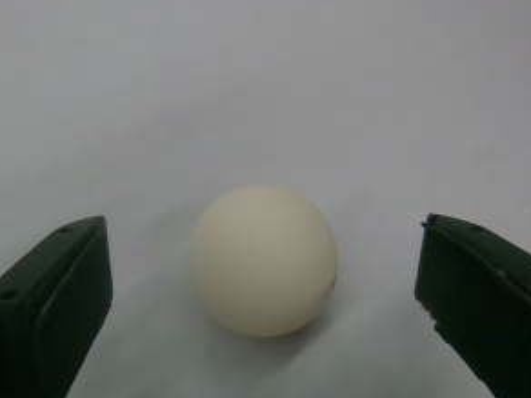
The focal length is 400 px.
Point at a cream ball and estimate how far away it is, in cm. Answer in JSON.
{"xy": [264, 260], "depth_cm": 9.1}
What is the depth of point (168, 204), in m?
0.137
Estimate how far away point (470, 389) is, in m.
0.112
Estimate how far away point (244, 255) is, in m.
0.091
